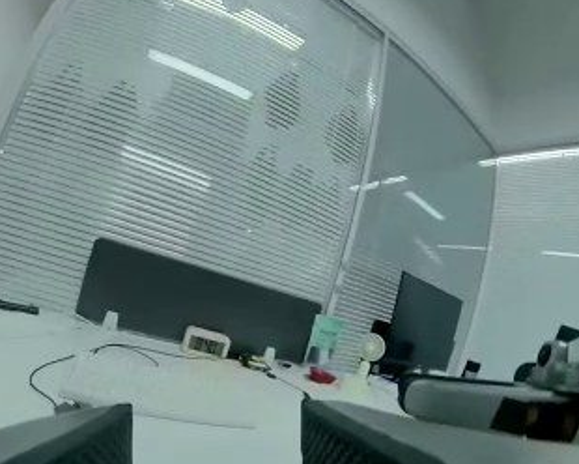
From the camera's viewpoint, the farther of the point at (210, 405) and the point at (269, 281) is the point at (269, 281).
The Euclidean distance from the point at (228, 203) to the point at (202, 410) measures 64.9 centimeters.
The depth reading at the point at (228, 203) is 92.0 centimeters.
